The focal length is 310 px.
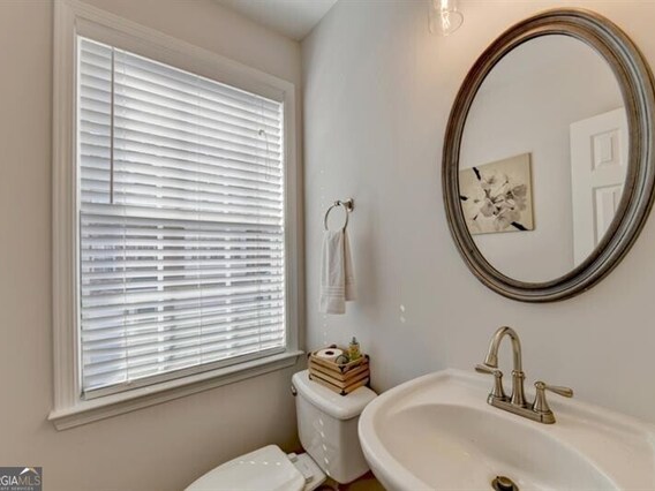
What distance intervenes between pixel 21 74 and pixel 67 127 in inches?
8.0

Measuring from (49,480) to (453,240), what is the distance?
64.8 inches

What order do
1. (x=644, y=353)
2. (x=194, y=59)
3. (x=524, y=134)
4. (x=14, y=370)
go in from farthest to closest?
1. (x=194, y=59)
2. (x=14, y=370)
3. (x=524, y=134)
4. (x=644, y=353)

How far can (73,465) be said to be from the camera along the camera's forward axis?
1.19 m

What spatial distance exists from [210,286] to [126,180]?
57cm

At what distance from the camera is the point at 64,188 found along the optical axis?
118cm

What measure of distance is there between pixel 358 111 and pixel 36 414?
1.68 metres

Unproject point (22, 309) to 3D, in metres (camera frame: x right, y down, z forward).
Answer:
(-1.04, 0.22, 1.12)

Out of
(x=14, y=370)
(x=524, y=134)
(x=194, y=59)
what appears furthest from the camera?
(x=194, y=59)

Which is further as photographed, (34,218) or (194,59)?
(194,59)

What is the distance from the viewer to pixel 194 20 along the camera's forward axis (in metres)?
1.50

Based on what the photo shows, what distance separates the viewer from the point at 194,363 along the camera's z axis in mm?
1474

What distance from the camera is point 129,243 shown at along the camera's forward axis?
1.34 metres

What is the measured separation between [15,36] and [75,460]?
5.00 ft

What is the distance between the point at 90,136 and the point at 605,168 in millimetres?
1696

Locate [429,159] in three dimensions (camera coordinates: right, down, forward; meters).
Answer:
(0.37, -0.31, 1.11)

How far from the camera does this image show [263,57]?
1.70 meters

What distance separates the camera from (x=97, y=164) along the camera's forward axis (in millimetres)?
1282

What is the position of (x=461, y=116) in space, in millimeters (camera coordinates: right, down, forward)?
(441, -420, 1010)

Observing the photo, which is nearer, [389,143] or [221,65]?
[389,143]

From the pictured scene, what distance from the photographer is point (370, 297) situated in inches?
53.1

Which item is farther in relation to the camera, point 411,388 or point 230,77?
point 230,77

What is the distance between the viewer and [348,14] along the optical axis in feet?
4.82
